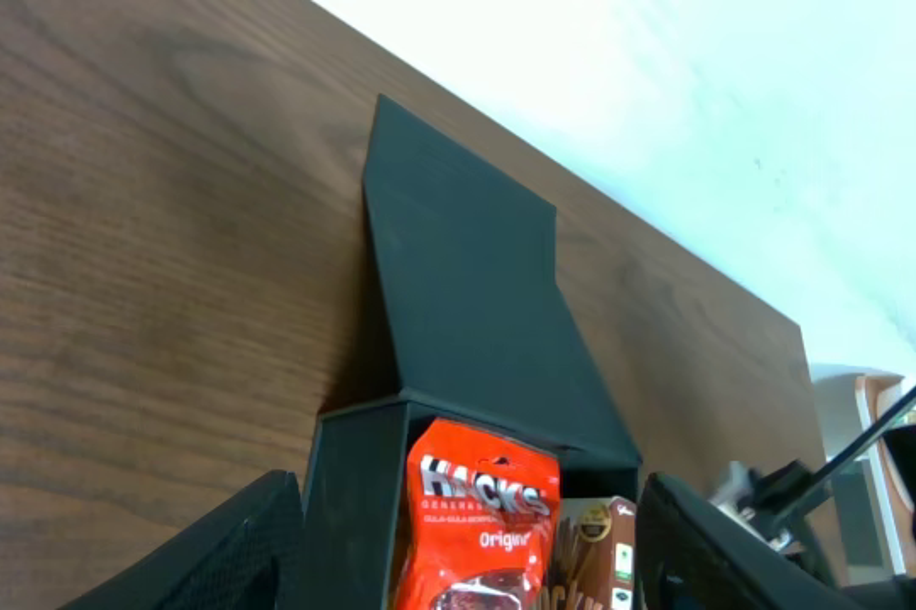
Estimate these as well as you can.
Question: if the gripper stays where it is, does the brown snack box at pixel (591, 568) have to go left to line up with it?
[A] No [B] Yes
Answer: B

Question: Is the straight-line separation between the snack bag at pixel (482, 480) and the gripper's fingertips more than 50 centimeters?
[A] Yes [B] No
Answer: B

